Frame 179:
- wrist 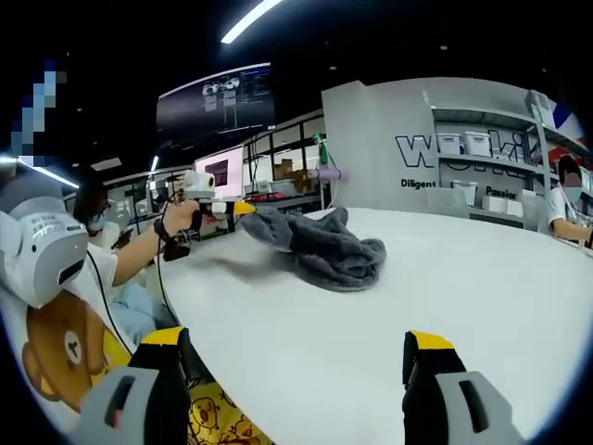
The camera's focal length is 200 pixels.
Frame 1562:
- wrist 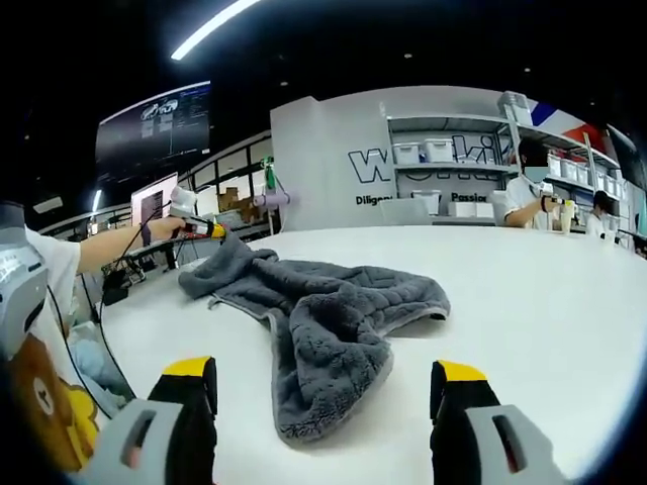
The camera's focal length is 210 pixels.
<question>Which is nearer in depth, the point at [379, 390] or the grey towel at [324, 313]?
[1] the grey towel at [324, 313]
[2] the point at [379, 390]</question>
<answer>2</answer>
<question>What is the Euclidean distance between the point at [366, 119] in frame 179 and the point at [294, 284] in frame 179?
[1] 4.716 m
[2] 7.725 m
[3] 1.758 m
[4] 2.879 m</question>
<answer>4</answer>
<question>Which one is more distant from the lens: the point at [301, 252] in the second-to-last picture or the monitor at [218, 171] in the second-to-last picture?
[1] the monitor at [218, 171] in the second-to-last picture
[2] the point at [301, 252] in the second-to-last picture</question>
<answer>1</answer>
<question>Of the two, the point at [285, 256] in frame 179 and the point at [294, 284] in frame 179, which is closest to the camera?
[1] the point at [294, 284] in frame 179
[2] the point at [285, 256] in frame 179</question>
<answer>1</answer>
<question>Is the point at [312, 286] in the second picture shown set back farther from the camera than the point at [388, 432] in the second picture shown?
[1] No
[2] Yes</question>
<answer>2</answer>
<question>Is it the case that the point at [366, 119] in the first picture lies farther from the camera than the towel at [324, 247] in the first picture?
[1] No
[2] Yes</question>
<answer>2</answer>
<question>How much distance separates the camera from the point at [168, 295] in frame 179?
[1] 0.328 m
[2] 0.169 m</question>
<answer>1</answer>
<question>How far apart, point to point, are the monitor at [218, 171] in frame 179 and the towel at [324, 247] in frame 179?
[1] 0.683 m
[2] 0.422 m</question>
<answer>1</answer>
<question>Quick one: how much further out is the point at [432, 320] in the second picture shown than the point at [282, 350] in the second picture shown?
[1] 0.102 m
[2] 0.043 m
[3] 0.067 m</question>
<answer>2</answer>
